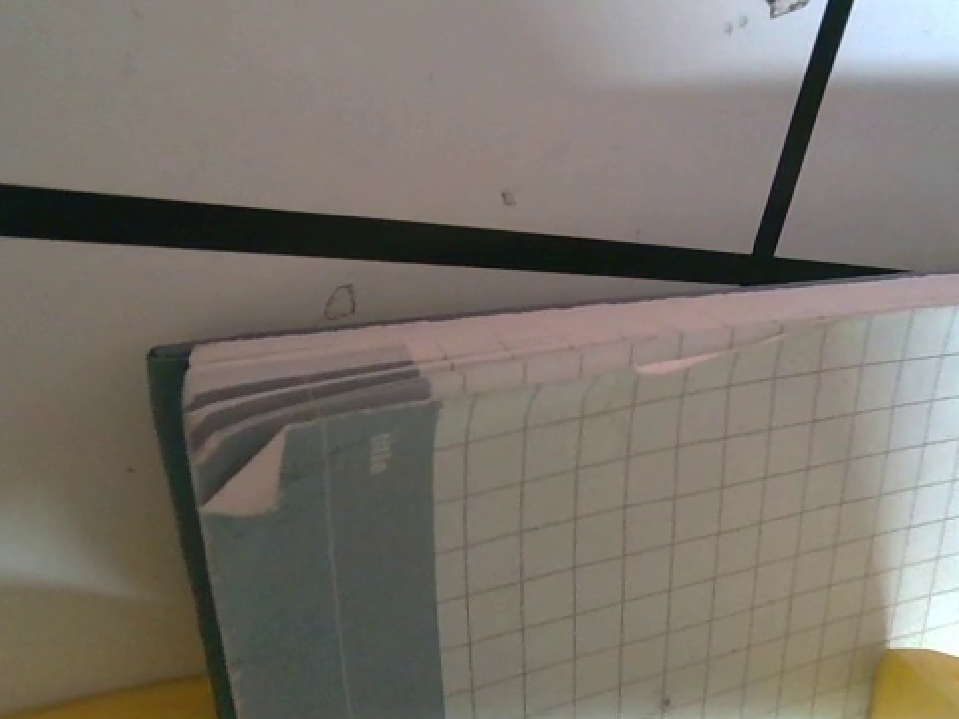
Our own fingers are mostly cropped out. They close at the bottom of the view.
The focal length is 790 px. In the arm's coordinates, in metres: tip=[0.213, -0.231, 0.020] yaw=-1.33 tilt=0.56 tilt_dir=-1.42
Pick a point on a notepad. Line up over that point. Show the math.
Notepad: pixel (731, 537)
Spot straight below the gripper: (579, 685)
Error right in the picture ≈ 0.009 m
Error up in the picture ≈ 0.028 m
Picture right, in the arm's axes = (cos(yaw), sin(yaw)) = (cos(-1.33), sin(-1.33)) = (0.238, -0.971)
Picture up, in the arm's axes = (-sin(yaw), cos(yaw)) = (0.971, 0.238)
Move = error right × picture right + error up × picture up = 0.009 × (0.238, -0.971) + 0.028 × (0.971, 0.238) = (0.029, -0.002) m
Goal = tip + move = (0.213, -0.231) + (0.029, -0.002) = (0.242, -0.233) m
Length of the move = √(0.029² + (-0.002)²) = 0.029 m
Lined up to begin with (within 0.02 m)? 0.029 ≥ 0.02, so no
